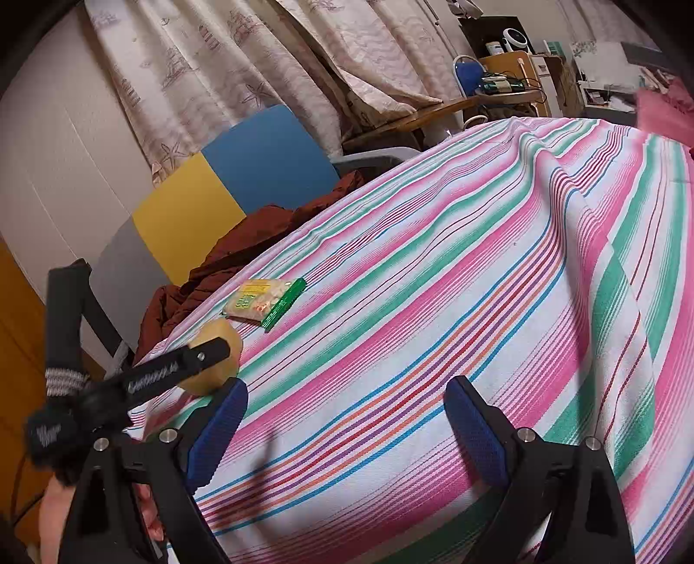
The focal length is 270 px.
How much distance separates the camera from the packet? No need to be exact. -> 246 mm.
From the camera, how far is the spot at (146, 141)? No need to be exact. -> 746 mm.
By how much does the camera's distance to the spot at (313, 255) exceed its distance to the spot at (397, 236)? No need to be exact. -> 63 mm.
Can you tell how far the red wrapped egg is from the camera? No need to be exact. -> There isn't a red wrapped egg in this view.
